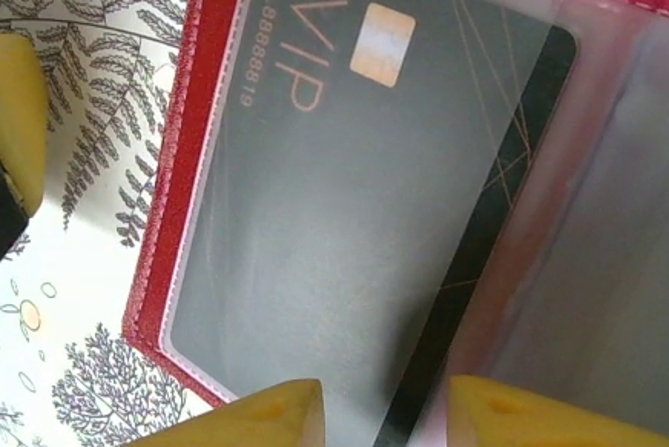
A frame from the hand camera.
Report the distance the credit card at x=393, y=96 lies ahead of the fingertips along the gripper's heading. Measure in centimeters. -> 2.4
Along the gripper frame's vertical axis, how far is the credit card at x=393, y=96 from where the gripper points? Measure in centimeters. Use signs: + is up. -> 4.2
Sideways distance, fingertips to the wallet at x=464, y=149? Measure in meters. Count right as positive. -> 0.012
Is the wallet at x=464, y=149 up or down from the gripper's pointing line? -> up
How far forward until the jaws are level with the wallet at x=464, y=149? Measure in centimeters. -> 1.7
